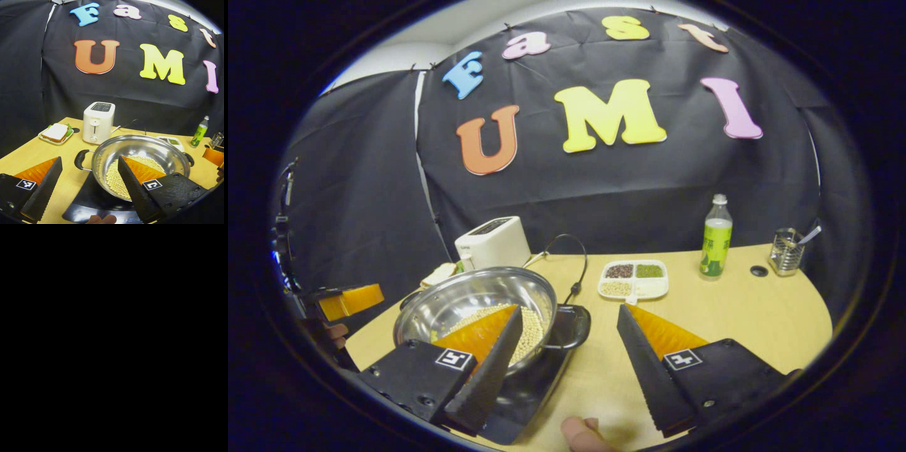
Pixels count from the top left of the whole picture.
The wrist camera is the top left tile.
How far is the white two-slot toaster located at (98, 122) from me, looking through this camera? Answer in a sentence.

That's 41.4 centimeters.

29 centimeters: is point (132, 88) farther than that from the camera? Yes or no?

yes

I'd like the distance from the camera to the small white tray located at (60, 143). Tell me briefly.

Roughly 38.2 centimeters from the viewpoint.

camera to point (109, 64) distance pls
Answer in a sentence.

I'd estimate 65.4 centimeters.

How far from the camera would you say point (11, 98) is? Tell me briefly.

Around 44.0 centimeters.

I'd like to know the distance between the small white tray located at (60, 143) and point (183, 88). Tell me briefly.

85.4 centimeters or so.

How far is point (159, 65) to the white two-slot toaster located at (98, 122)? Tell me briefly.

~61.1 centimeters

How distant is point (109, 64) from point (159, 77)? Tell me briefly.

34.8 centimeters

